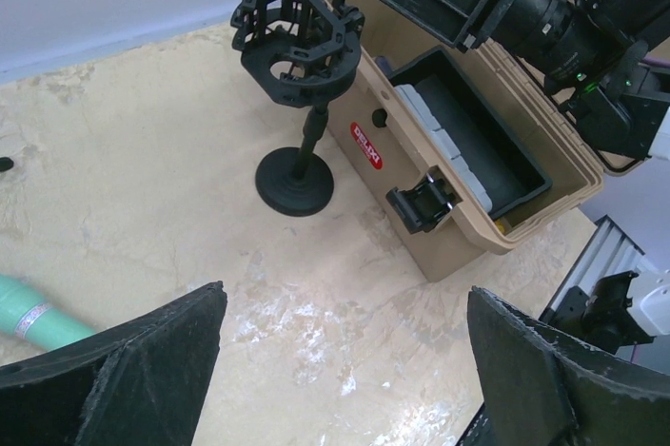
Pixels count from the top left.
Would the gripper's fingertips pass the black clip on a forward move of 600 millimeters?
yes

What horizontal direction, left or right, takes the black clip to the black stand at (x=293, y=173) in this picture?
left

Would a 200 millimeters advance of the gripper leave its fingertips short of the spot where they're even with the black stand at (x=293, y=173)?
yes

